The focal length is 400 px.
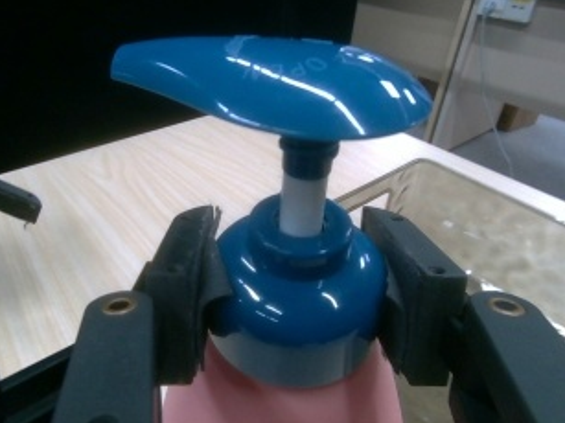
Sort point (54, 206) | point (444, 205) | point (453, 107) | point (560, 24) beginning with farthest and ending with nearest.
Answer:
point (453, 107) → point (560, 24) → point (54, 206) → point (444, 205)

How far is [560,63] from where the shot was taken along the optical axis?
4.662ft

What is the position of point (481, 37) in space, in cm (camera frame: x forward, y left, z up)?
(155.2, -73.9, 65.1)

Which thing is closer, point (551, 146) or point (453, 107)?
point (453, 107)

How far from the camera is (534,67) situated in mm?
1475

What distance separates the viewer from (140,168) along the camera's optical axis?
438mm

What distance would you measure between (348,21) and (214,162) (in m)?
1.02

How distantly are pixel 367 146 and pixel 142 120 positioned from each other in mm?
730

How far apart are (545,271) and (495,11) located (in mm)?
1505

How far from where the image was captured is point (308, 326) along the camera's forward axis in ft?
0.21

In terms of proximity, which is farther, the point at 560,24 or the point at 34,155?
the point at 560,24

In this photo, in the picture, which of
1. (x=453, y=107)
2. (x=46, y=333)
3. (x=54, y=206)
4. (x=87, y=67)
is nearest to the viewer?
(x=46, y=333)

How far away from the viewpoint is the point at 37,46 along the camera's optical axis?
765mm

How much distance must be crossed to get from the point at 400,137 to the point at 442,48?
53.52 inches

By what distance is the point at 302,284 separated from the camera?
67 mm

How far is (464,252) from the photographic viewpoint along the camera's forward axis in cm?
33.4

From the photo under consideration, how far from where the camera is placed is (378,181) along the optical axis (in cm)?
30.1

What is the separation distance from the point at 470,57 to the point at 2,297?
5.753 ft

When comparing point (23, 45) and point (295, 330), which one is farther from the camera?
point (23, 45)

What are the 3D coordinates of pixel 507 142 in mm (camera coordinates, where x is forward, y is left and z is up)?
(2117, -1132, 350)

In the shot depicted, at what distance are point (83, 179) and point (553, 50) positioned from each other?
1.59m

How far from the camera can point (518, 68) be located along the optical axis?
151.2cm

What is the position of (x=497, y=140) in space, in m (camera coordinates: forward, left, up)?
(2.108, -1.082, 0.359)
